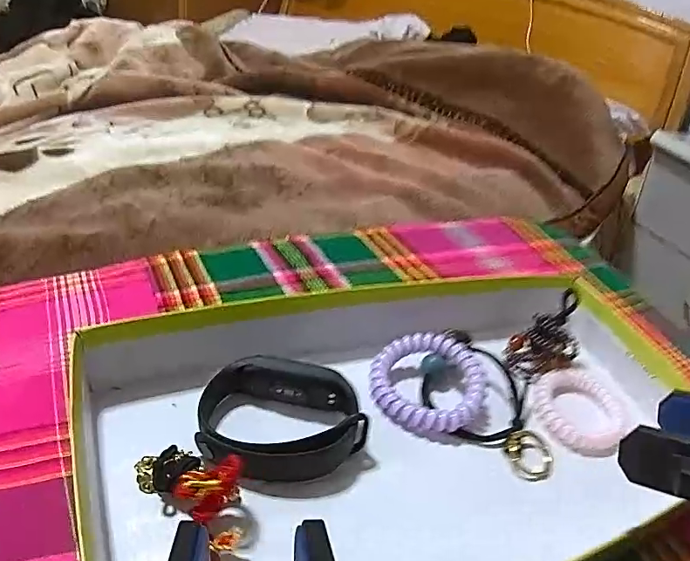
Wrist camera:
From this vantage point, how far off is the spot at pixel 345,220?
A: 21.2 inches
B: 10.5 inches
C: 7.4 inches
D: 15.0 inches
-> A
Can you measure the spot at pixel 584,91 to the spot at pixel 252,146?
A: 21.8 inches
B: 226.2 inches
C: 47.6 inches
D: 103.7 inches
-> A
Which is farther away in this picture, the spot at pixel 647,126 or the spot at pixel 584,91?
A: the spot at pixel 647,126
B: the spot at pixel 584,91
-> A
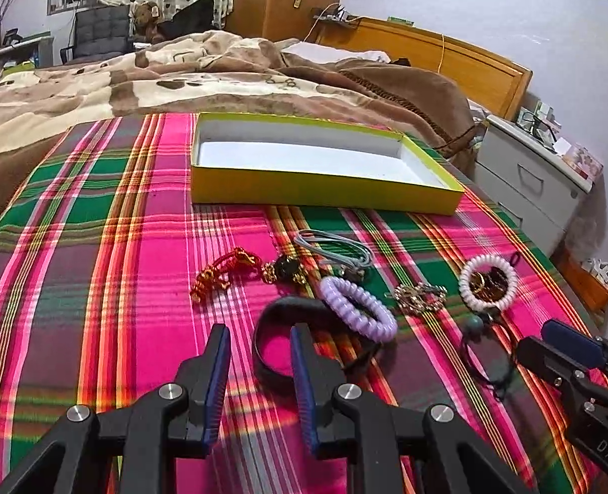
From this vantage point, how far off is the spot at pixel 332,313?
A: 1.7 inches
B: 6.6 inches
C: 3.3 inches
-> B
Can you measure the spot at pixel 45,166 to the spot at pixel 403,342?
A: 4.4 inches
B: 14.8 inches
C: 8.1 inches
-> B
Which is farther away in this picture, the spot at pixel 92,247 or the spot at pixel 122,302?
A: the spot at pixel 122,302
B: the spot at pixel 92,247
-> B
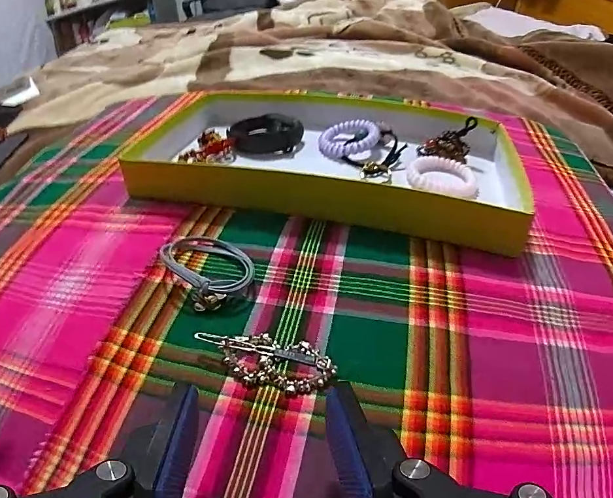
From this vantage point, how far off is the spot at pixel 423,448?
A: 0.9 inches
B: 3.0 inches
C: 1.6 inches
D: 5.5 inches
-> D
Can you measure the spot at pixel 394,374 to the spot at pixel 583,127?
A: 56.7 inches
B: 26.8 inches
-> B
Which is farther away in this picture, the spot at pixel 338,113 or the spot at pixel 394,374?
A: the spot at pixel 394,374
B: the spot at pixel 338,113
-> B
